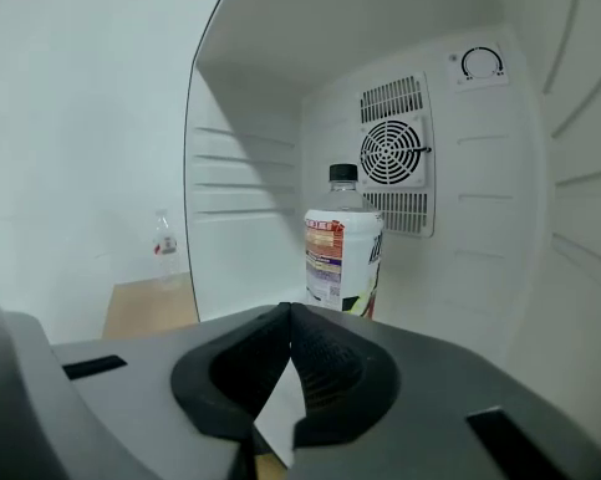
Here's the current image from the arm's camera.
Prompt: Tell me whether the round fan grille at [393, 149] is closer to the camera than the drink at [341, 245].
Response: no

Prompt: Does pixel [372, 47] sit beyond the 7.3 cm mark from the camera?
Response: yes

